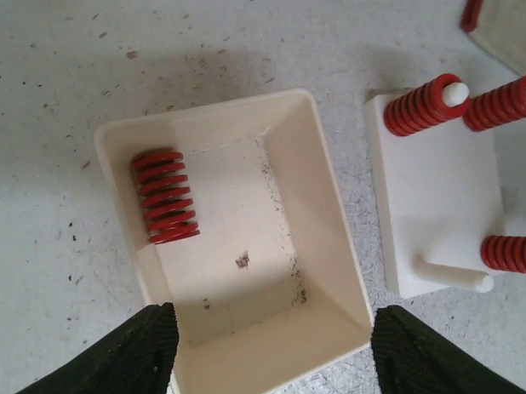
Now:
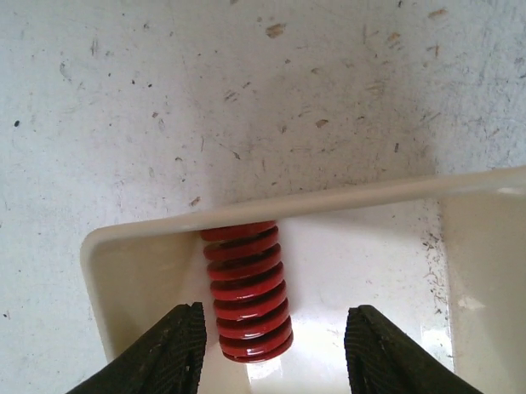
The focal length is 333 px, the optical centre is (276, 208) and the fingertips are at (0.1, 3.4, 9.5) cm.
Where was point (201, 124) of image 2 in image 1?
[86, 111]
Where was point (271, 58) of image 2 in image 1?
[131, 70]
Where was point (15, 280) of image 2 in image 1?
out of view
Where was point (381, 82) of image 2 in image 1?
[200, 85]
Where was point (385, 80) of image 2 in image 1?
[202, 83]
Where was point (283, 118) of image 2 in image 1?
[145, 106]
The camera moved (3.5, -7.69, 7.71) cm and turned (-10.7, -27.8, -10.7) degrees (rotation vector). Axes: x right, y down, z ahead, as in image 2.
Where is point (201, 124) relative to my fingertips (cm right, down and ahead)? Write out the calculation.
Match in image 1: (86, 111)
Lens distortion: small
Without the rotation = (86, 111) rotated by (10.7, 27.8, 10.7) degrees = (283, 38)
Parallax in y = 38 − 124 = -86 px
Pixels from centre = 38 − 208 = -170 px
Depth = (focal length × move down − pixels from centre × move ahead) ÷ parallax = (333 × (-7.69) − (-170) × 7.71) ÷ (-86) = (-2560.77 − (-1310.7)) ÷ (-86) = -1250.07 ÷ (-86) = 14.5 cm
Right of the camera = (x − centre x) × depth ÷ focal length = (201 − 276) × 14.5 ÷ 333 = -3.3 cm
Down from the camera = (y − centre y) × depth ÷ focal length = (124 − 208) × 14.5 ÷ 333 = -3.7 cm
Offset = (right, down, depth) − fingertips = (-3.3, -3.7, 14.5) − (0.1, 3.4, 9.5) = (-3.4, -7.1, 5.0) cm
Between the fingers? no
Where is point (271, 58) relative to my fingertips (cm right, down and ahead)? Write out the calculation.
Match in image 1: (131, 70)
Lens distortion: small
Without the rotation = (131, 70) rotated by (10.7, 27.8, 10.7) degrees = (329, -8)
Parallax in y = -8 − 58 = -66 px
Pixels from centre = -8 − 208 = -216 px
Depth = (focal length × move down − pixels from centre × move ahead) ÷ parallax = (333 × (-7.69) − (-216) × 7.71) ÷ (-66) = (-2560.77 − (-1665.36)) ÷ (-66) = -895.41 ÷ (-66) = 13.6 cm
Right of the camera = (x − centre x) × depth ÷ focal length = (271 − 276) × 13.6 ÷ 333 = -0.2 cm
Down from the camera = (y − centre y) × depth ÷ focal length = (58 − 208) × 13.6 ÷ 333 = -6.1 cm
Offset = (right, down, depth) − fingertips = (-0.2, -6.1, 13.6) − (0.1, 3.4, 9.5) = (-0.3, -9.5, 4.1) cm
Between the fingers? no
